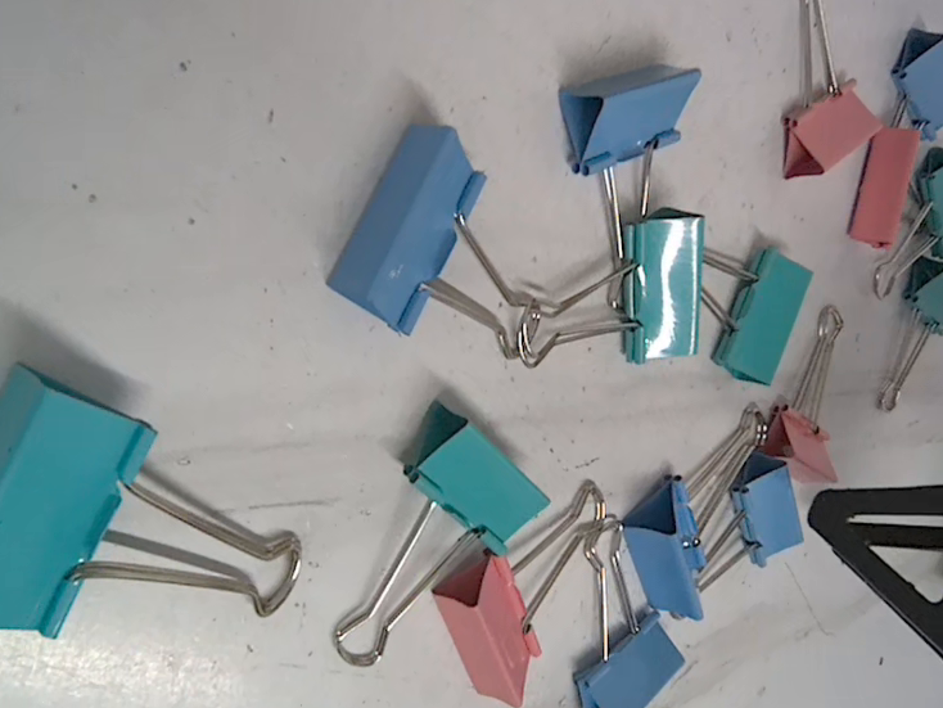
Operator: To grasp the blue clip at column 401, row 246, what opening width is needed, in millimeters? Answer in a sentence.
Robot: To fit around the blue clip at column 401, row 246, the fingers should spread 28 millimeters.
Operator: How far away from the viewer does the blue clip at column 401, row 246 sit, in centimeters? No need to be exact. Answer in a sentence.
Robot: From the viewpoint of this photo, the blue clip at column 401, row 246 is 24 centimeters away.
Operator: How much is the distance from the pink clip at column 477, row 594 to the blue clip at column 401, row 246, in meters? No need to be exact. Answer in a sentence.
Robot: The Euclidean distance from the pink clip at column 477, row 594 to the blue clip at column 401, row 246 measures 0.12 meters.
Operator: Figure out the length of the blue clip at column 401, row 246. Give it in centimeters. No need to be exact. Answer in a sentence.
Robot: The length of the blue clip at column 401, row 246 is about 5 centimeters.
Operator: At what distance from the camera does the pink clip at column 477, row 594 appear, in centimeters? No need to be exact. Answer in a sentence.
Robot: The pink clip at column 477, row 594 sits 29 centimeters from the camera.
